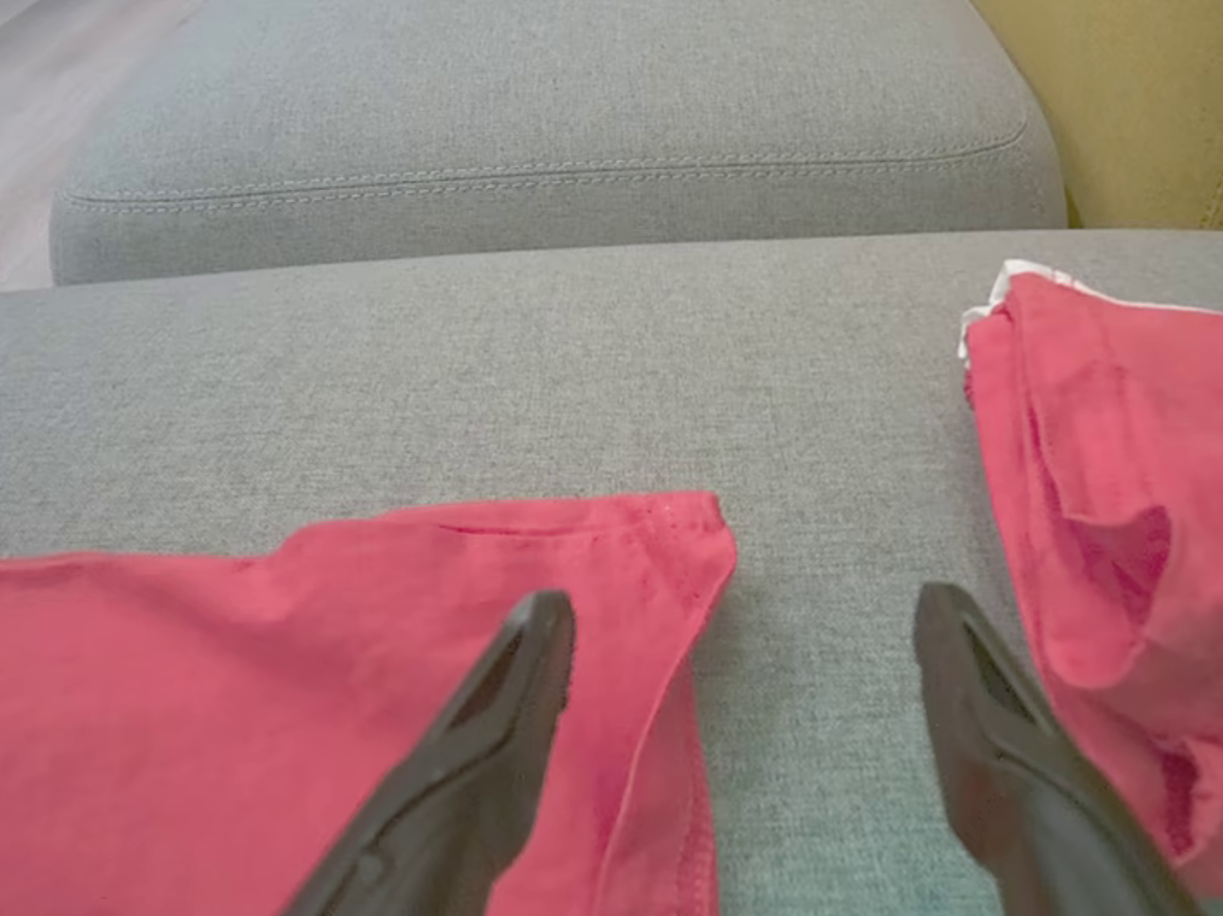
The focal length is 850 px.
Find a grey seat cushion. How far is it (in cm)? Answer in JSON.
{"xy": [571, 50], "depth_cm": 44.1}
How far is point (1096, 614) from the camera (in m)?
0.129
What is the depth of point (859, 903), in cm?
13.5
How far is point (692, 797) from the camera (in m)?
0.140
